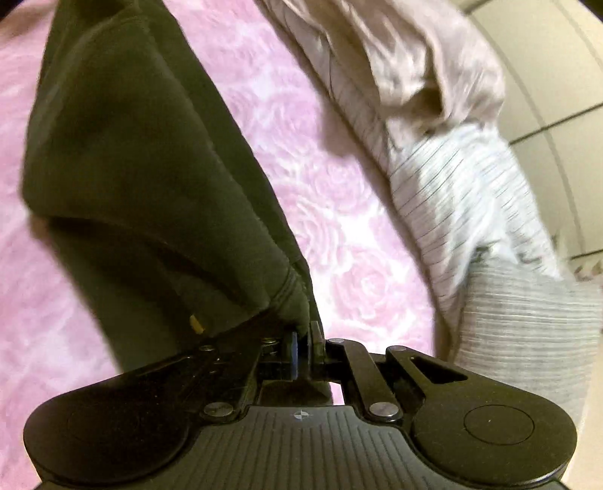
How far off is the spot at x=485, y=193 from whoever took this picture? A rough figure will do. Use a full sentence.
Answer:
The distance between the camera and the spot at x=485, y=193 comes out to 389 mm.
Estimate depth: the spot at x=372, y=319. A rough figure will do. Use a full sentence.
Answer:
The range from the camera to the spot at x=372, y=319 is 366 mm.
From the spot at x=360, y=187, how far is the spot at x=302, y=160? A rough figure will do. Use a full sentence.
Answer:
Measured in 3D, the distance from the spot at x=360, y=187 to the spot at x=302, y=160 is 105 mm.
Of the two, the spot at x=526, y=290 and the spot at x=453, y=337, which is closest to the camera? Use a full sentence.
Answer:
For the spot at x=526, y=290 versus the spot at x=453, y=337, closer to the camera is the spot at x=526, y=290.
How far does the camera sit from the spot at x=302, y=160? A rough figure will do. Use a full sentence.
Answer:
The distance between the lens and the spot at x=302, y=160 is 372 mm.
What depth does the camera see the spot at x=359, y=173 at? A rough figure will do. Use a full sentence.
Answer:
The distance between the camera and the spot at x=359, y=173 comes out to 421 mm.
Range to the spot at x=360, y=187? A rough figure will do. Use a full sentence.
Answer:
The depth of the spot at x=360, y=187 is 415 mm.
